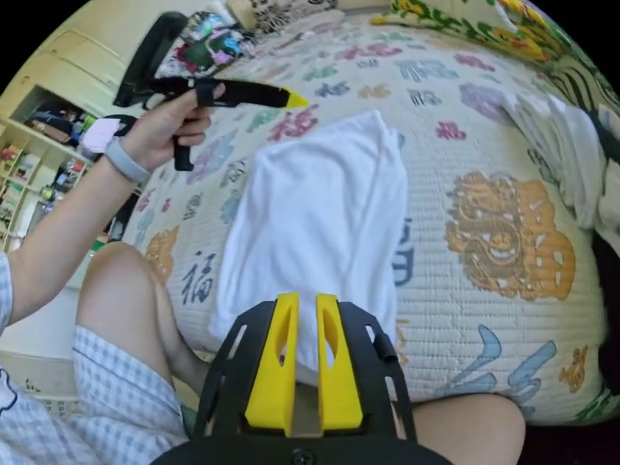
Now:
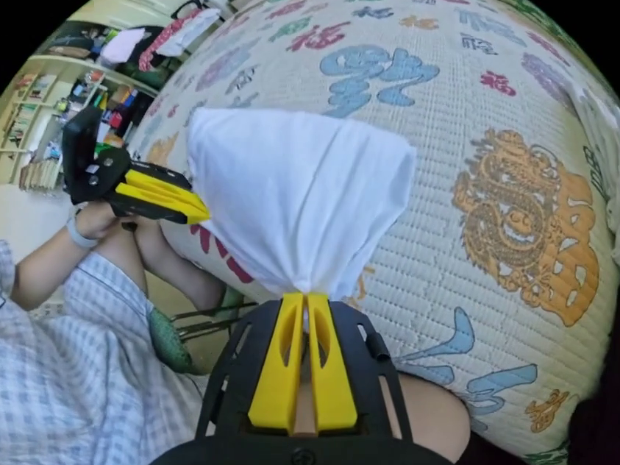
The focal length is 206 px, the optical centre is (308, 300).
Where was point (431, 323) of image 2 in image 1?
[464, 346]
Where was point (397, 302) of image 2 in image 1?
[433, 339]
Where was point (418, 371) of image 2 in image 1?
[466, 389]
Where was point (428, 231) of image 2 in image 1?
[438, 276]
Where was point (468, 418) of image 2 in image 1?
[518, 409]
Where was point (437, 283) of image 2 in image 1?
[459, 313]
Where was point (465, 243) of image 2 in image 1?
[468, 276]
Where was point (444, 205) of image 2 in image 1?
[444, 252]
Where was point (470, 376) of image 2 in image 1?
[507, 373]
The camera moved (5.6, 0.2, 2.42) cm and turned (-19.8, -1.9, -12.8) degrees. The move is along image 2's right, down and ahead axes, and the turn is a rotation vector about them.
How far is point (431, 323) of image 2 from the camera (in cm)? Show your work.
Same point in image 1: (464, 346)
Lens distortion: too large to triangulate
Estimated depth ≈ 15.8 cm
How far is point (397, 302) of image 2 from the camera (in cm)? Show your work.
Same point in image 1: (433, 339)
Lens distortion: too large to triangulate
Estimated depth ≈ 17.2 cm
